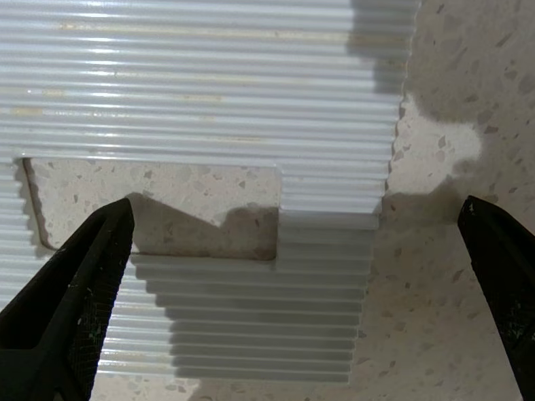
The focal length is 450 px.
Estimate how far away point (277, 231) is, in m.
0.129
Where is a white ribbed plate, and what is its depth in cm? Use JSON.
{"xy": [219, 75], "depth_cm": 10.9}
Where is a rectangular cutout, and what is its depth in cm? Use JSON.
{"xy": [203, 204], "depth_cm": 12.6}
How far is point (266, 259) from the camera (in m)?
0.135
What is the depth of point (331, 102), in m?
0.111
